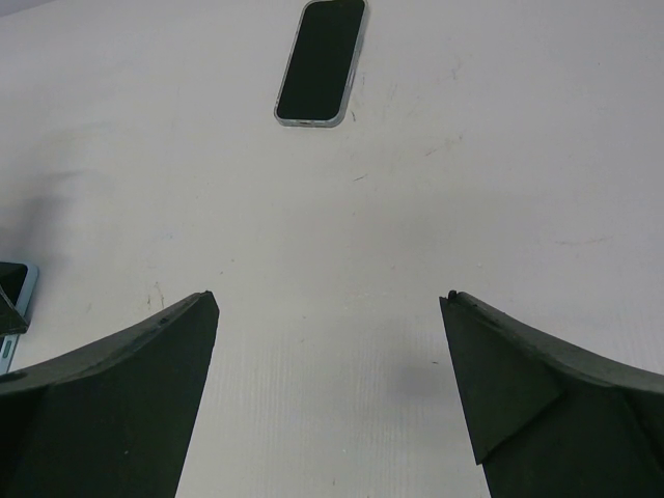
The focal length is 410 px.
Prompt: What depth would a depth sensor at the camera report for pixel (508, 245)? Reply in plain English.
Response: The estimated depth of pixel (508, 245) from the camera is 317 mm.

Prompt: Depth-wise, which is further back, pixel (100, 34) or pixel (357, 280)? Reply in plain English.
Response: Between pixel (100, 34) and pixel (357, 280), the one lying at greater depth is pixel (100, 34).

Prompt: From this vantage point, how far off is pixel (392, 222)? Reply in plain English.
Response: In this image, the depth of pixel (392, 222) is roughly 352 mm.

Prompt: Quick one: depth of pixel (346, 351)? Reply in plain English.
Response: The range from the camera to pixel (346, 351) is 332 mm.

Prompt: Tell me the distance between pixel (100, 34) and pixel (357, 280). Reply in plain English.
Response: Pixel (100, 34) and pixel (357, 280) sit about 527 mm from each other.

